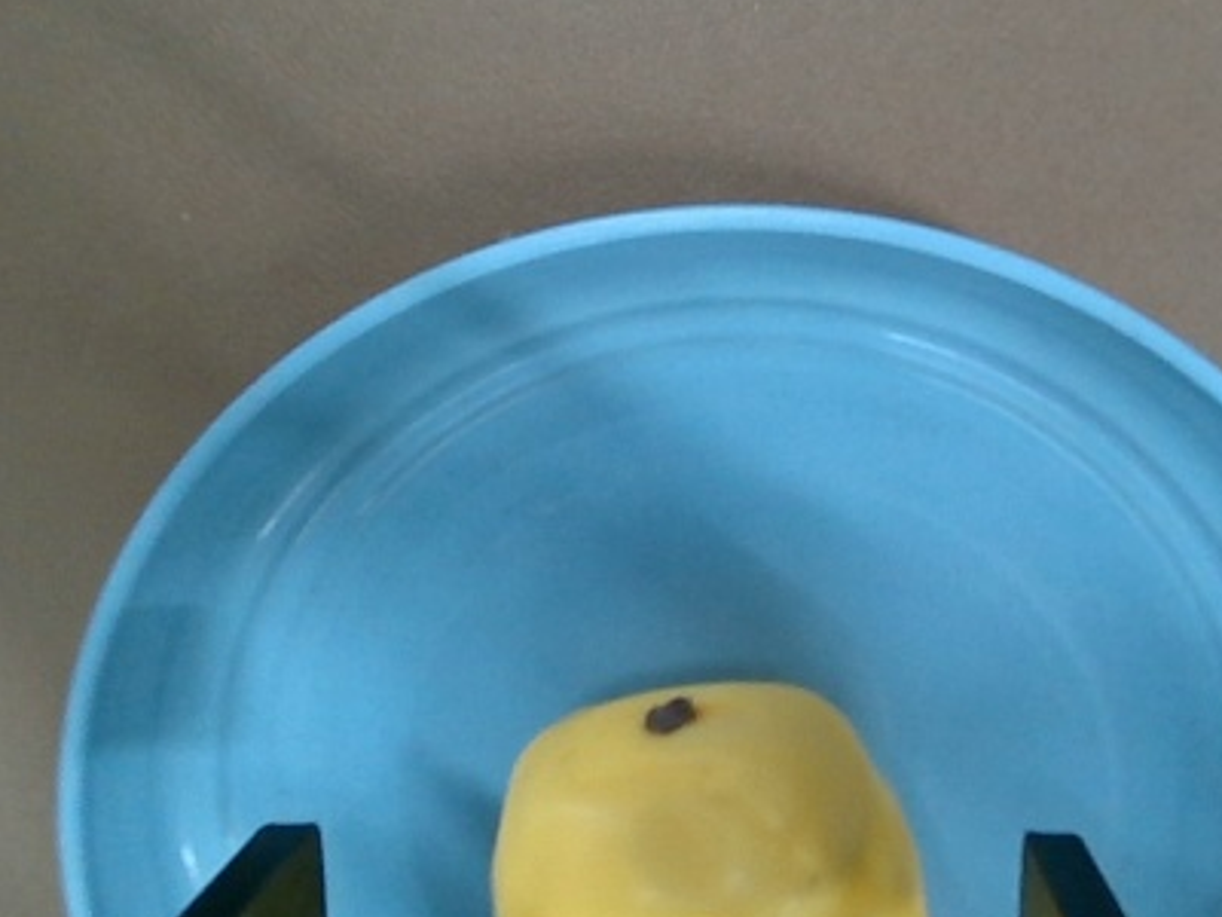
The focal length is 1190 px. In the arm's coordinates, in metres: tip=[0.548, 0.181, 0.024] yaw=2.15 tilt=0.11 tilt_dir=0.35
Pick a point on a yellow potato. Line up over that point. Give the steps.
Yellow potato: at (710, 909)
Going straight down, the gripper lands at: (684, 857)
Gap right in the picture ~ 0.005 m
Gap up in the picture ~ 0.009 m (as if seen from straight overhead; perspective puts the point's pixel below the landing spot)
Picture right, in the arm's axes = (cos(yaw), sin(yaw)) = (cos(2.15), sin(2.15)) = (-0.547, 0.837)
Picture up, in the arm's axes = (-sin(yaw), cos(yaw)) = (-0.837, -0.547)
Move = gap right * picture right + gap up * picture up = 0.005 * (-0.547, 0.837) + 0.009 * (-0.837, -0.547) = (-0.010, -0.001) m
Target = tip + move = (0.548, 0.181) + (-0.010, -0.001) = (0.538, 0.180) m
Distance to move = sqrt((-0.010)**2 + (-0.001)**2) = 0.010 m
Lined up to begin with (within 0.02 m)? 0.010 < 0.02, so yes
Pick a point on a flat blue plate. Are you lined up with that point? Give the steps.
Flat blue plate: at (756, 426)
Going straight down, the gripper lands at: (684, 857)
Gap right in the picture ~ 0.010 m
Gap up in the picture ~ 0.058 m
Picture right, in the arm's axes = (cos(yaw), sin(yaw)) = (cos(2.15), sin(2.15)) = (-0.547, 0.837)
Picture up, in the arm's axes = (-sin(yaw), cos(yaw)) = (-0.837, -0.547)
Move = gap right * picture right + gap up * picture up = 0.010 * (-0.547, 0.837) + 0.058 * (-0.837, -0.547) = (-0.054, -0.023) m
Target = tip + move = (0.548, 0.181) + (-0.054, -0.023) = (0.494, 0.158) m
Distance to move = sqrt((-0.054)**2 + (-0.023)**2) = 0.059 m
Lined up (within 0.02 m)? 0.059 >= 0.02, so no
